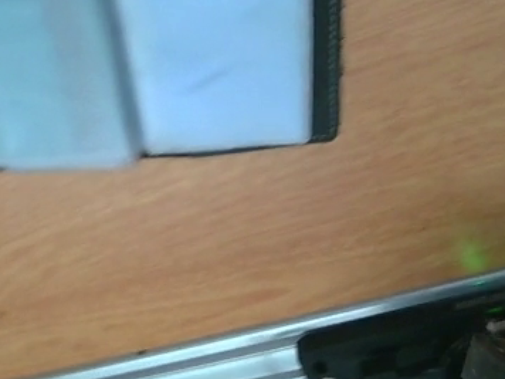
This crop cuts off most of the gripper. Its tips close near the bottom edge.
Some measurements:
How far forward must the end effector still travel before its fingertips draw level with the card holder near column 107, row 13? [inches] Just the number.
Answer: 4.3
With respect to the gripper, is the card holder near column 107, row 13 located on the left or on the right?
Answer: left
